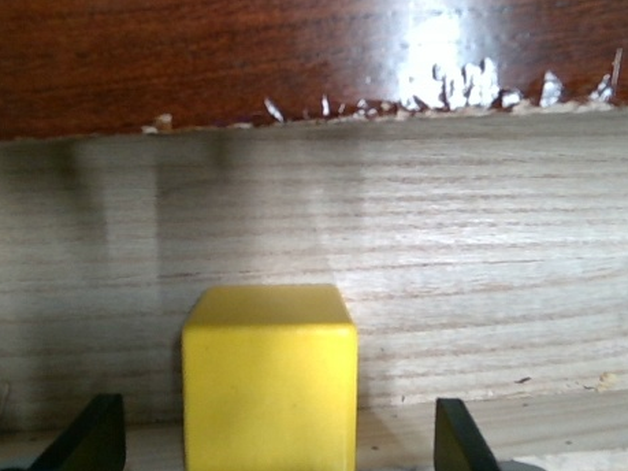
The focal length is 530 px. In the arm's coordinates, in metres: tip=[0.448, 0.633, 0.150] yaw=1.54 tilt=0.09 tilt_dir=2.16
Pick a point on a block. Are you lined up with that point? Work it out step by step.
Block: at (271, 388)
Spot straight below the gripper: (284, 411)
Error right in the image ≈ -0.003 m
Error up in the image ≈ 0.012 m
Image right, in the arm's axes = (cos(yaw), sin(yaw)) = (cos(1.54), sin(1.54)) = (0.031, 1.000)
Image up, in the arm's axes = (-sin(yaw), cos(yaw)) = (-1.000, 0.031)
Move = error right * image right + error up * image up = -0.003 * (0.031, 1.000) + 0.012 * (-1.000, 0.031) = (-0.012, -0.003) m
New position = tip + move = (0.448, 0.633) + (-0.012, -0.003) = (0.436, 0.630) m
Distance to move = sqrt((-0.012)^2 + (-0.003)^2) = 0.012 m
Lined up (within 0.02 m)? 0.012 < 0.02, so yes
